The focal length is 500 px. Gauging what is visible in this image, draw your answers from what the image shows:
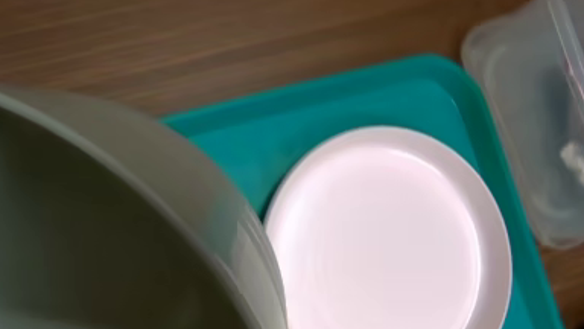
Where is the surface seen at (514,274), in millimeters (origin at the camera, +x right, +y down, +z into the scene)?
(173, 86, 379)

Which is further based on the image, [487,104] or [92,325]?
[487,104]

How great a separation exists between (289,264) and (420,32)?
215 millimetres

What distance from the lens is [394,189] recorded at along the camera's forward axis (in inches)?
14.08

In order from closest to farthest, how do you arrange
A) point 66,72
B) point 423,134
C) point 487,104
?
1. point 66,72
2. point 423,134
3. point 487,104

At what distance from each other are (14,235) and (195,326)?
54mm

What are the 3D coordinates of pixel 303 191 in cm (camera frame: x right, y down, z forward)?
(0.8, 1.9, 33.6)

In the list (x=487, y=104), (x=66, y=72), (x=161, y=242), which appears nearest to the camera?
(x=161, y=242)

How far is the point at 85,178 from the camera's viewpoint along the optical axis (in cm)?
12.3

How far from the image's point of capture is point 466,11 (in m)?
0.419

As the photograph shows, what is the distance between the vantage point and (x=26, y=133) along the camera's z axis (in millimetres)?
117

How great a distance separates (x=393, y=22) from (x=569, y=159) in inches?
7.04

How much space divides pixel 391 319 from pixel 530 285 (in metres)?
0.120

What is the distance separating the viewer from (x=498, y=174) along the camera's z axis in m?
0.381

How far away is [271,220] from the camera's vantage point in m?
0.317

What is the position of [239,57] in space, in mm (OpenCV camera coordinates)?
(-37, -75, 356)

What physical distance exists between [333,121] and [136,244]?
0.814 ft

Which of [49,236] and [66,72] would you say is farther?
[66,72]

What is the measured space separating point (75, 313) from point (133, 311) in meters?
0.016

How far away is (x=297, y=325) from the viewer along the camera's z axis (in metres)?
0.315

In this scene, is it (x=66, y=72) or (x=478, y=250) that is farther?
(x=478, y=250)

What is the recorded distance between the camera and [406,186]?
360 mm

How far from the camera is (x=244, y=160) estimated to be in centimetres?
33.8
